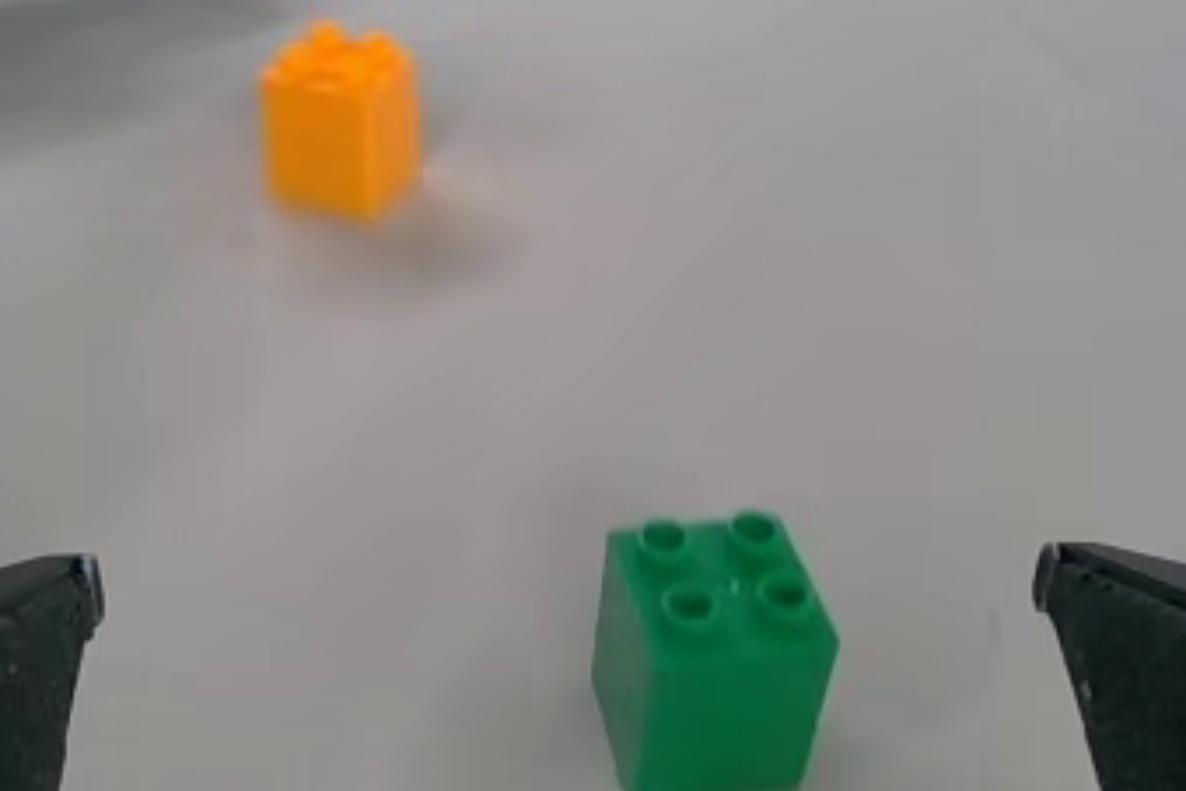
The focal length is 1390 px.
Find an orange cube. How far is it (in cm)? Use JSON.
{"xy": [341, 106], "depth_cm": 34.8}
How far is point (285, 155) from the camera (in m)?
0.362
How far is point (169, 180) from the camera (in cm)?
37.8
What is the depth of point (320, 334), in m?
0.328
